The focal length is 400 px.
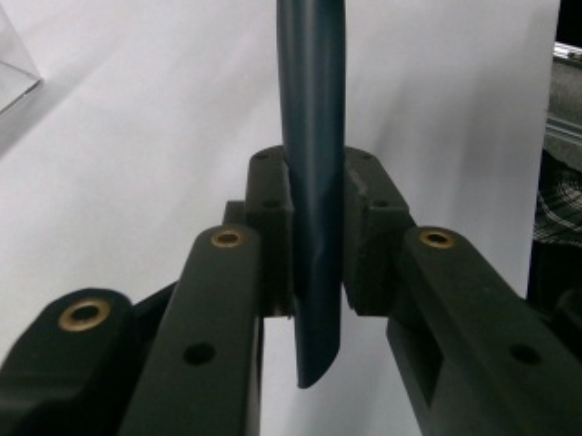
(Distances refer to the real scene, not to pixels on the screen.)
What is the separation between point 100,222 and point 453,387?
17.9 centimetres

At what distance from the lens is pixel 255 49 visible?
0.270 m

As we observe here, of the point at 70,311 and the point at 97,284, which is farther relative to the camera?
the point at 97,284

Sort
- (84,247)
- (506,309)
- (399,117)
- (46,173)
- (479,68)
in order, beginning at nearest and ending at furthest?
(506,309) → (84,247) → (46,173) → (399,117) → (479,68)

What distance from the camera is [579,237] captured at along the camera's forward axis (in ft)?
0.754

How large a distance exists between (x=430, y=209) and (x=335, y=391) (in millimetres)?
105

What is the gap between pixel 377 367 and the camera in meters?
0.165

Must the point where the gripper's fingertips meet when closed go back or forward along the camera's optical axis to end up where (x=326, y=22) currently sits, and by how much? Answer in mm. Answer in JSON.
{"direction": "back", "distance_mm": 24}

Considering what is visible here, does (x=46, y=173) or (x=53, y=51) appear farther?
(x=53, y=51)

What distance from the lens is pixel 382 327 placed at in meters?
0.174

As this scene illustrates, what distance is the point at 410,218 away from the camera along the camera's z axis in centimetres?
8.7

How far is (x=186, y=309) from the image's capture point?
0.200ft

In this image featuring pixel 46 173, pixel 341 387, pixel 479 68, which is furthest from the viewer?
pixel 479 68

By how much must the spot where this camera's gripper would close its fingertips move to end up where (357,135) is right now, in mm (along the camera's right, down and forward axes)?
(35, -44, 126)

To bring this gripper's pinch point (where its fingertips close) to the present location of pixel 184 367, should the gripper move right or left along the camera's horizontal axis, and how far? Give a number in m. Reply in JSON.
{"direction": "left", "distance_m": 0.018}

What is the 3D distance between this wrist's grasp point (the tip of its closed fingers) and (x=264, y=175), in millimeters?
15

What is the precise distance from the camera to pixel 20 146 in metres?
0.215

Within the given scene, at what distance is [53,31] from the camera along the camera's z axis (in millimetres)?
269

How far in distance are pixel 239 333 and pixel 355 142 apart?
0.620 feet

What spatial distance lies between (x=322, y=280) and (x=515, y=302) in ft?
0.148

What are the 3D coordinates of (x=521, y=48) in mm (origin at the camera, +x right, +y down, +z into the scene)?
(170, -126, 291)

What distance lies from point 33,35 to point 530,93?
0.338 m

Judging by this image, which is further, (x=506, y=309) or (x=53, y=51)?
(x=53, y=51)

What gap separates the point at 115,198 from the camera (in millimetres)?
201

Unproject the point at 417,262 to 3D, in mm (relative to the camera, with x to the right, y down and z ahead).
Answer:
(24, 8, 74)

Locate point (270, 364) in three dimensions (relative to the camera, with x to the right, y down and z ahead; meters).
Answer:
(-0.009, 0.061, 0.163)

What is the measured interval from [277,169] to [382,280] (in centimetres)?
3.7
